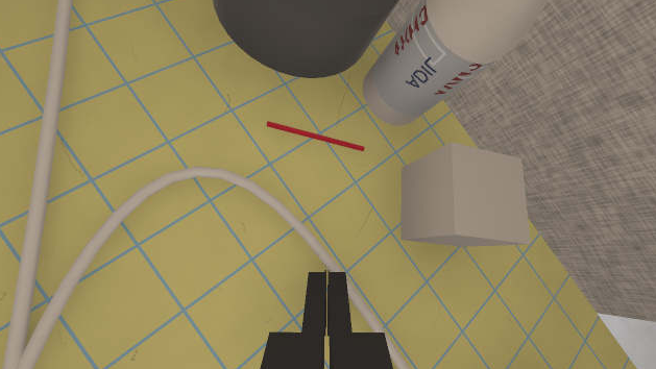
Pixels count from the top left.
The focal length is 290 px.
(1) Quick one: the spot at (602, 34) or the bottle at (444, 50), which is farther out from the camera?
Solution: spot at (602, 34)
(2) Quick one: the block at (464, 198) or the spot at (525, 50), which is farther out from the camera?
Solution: spot at (525, 50)
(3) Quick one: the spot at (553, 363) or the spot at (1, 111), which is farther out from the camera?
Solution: spot at (553, 363)
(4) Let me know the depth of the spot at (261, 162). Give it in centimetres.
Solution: 15.6
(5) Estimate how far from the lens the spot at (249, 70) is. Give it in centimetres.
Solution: 16.6
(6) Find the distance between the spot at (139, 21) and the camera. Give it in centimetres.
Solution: 15.3
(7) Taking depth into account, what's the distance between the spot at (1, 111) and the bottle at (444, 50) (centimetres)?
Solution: 19.3
